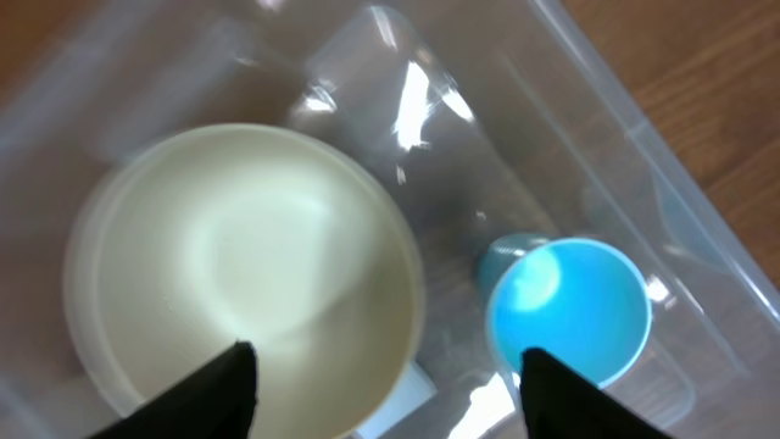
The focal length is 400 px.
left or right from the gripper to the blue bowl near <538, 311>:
right
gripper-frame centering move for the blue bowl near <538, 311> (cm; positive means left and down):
(-9.2, +8.7)
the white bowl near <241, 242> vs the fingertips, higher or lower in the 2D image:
higher
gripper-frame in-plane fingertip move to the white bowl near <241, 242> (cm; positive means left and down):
(+9.3, +4.8)
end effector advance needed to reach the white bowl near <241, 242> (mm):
144
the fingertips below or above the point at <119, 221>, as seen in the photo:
below
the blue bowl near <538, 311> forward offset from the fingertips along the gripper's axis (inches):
5.0
